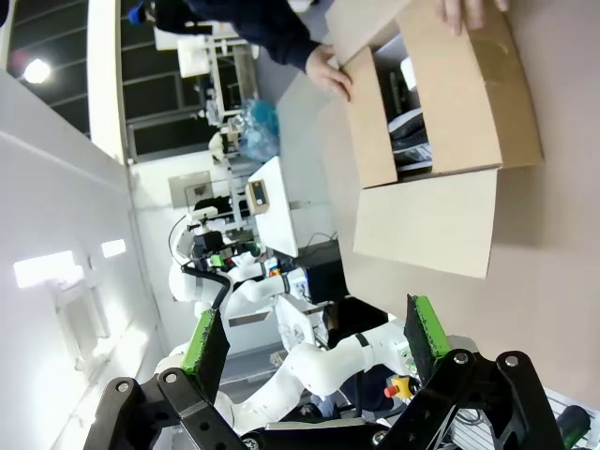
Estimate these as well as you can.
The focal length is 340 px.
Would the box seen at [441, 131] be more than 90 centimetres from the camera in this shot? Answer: Nope.
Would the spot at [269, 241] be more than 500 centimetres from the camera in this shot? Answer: Nope.
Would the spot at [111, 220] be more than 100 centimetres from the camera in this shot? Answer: Yep.
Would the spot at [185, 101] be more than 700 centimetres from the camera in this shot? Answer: Nope.
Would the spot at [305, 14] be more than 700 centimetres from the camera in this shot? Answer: Nope.
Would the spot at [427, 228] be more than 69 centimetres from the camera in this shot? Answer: Nope.
